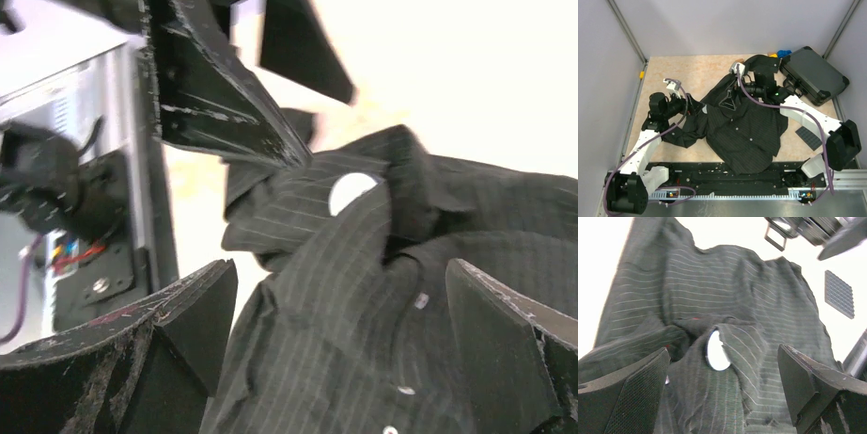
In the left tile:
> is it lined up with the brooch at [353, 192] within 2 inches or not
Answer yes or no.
No
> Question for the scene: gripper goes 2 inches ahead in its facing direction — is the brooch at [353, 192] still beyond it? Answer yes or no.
Yes
